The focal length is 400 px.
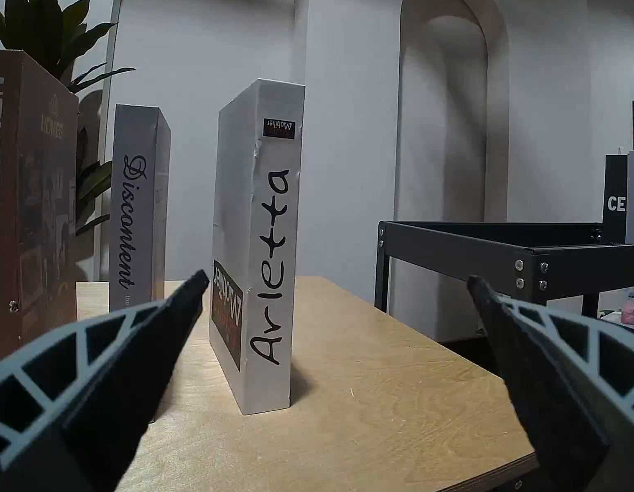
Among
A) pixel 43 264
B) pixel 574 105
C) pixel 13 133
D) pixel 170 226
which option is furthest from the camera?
pixel 574 105

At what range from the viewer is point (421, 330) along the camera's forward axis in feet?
7.506

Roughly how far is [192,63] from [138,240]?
1.648 metres

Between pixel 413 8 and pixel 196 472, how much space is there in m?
2.396

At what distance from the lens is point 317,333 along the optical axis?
527 millimetres

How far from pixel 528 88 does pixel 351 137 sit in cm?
127.5

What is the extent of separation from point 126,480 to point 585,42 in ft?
10.815

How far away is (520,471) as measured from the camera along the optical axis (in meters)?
0.283

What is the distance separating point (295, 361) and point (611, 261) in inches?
16.22

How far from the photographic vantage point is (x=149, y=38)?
5.224 ft

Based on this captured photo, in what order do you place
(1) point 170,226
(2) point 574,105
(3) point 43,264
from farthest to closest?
1. (2) point 574,105
2. (1) point 170,226
3. (3) point 43,264

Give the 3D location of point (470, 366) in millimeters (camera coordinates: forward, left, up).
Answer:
(435, -166, -135)

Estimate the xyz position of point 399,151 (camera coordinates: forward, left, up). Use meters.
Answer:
(2.135, -0.448, 0.506)

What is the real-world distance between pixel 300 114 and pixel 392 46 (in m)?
1.777

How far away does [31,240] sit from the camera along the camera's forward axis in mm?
294

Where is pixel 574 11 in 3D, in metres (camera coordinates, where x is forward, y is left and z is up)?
(2.318, -1.790, 1.588)

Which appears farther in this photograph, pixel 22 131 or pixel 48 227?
pixel 48 227

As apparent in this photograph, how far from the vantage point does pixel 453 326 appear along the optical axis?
2.386 meters

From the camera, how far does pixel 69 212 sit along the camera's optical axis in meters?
0.406

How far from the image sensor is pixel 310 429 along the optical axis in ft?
1.054

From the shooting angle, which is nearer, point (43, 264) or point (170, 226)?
point (43, 264)

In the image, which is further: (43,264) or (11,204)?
(43,264)

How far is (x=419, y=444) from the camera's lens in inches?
11.85
